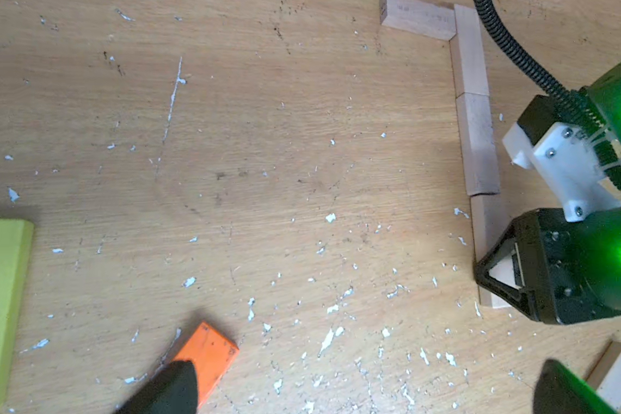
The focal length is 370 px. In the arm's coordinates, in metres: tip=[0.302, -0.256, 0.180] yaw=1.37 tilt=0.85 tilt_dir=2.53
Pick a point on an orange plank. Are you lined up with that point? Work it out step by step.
Orange plank: at (210, 353)
Going straight down, the gripper lands at: (251, 322)
Gap right in the picture ≈ -0.026 m
Gap up in the picture ≈ -0.014 m
Picture right, in the arm's axes = (cos(yaw), sin(yaw)) = (cos(1.37), sin(1.37)) = (0.199, 0.980)
Picture up, in the arm's axes = (-sin(yaw), cos(yaw)) = (-0.980, 0.199)
Move = gap right × picture right + gap up × picture up = -0.026 × (0.199, 0.980) + (-0.014) × (-0.980, 0.199) = (0.009, -0.028) m
Target = tip + move = (0.302, -0.256) + (0.009, -0.028) = (0.311, -0.284) m
Length of the move = √(0.009² + (-0.028)²) = 0.029 m
Lined up (within 0.02 m)? 0.029 ≥ 0.02, so no
